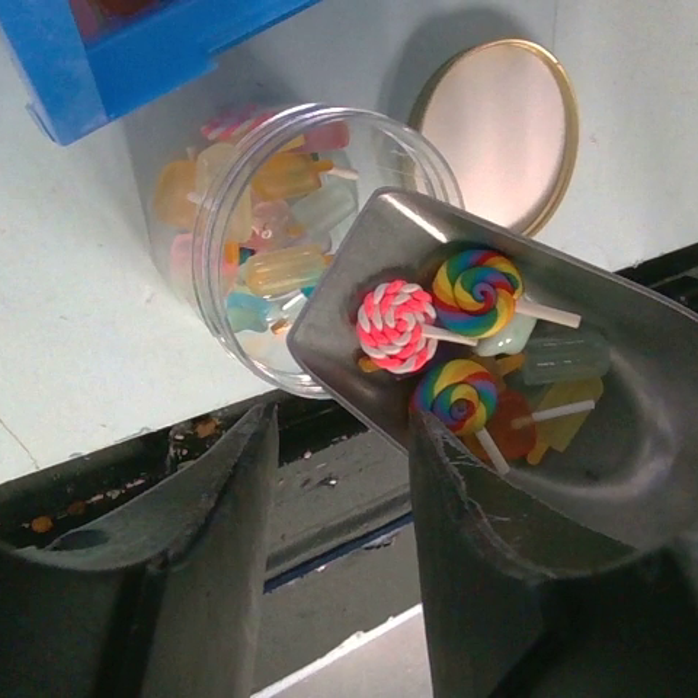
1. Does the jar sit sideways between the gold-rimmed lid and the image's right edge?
No
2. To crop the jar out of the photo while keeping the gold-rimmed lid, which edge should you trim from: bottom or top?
Bottom
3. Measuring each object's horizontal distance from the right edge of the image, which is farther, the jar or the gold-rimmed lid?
The jar
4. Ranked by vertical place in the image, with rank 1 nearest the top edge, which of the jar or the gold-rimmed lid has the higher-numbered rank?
The jar
